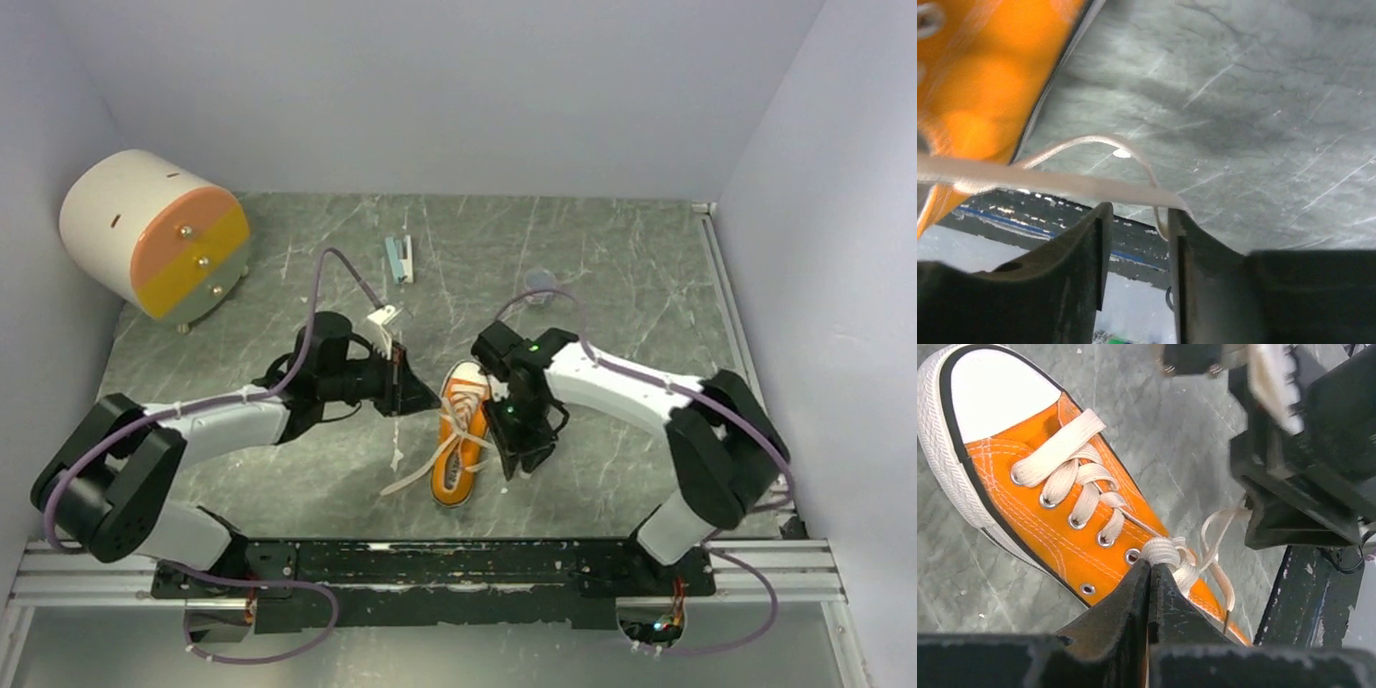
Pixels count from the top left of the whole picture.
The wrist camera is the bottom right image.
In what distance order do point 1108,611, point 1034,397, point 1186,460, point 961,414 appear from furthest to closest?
point 1186,460 > point 1034,397 > point 961,414 > point 1108,611

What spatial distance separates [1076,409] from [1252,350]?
10.9 centimetres

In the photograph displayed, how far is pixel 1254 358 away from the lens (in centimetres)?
15.1

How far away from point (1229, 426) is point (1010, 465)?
229 millimetres

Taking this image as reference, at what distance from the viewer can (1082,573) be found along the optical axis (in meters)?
0.200

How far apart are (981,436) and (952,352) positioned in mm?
41

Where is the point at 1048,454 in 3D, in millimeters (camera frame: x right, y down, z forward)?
(-44, -28, 184)

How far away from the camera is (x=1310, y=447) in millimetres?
165

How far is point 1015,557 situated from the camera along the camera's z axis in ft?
0.734

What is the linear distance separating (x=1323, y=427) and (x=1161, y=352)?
79 mm

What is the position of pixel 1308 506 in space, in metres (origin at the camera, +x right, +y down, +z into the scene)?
(0.080, -0.004, 0.191)

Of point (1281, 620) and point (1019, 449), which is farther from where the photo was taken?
point (1281, 620)

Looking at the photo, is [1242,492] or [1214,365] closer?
[1214,365]

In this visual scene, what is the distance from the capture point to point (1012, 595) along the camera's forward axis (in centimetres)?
21.8

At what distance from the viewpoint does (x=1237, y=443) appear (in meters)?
0.182

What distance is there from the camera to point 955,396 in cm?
18.0

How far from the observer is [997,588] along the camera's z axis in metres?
0.214
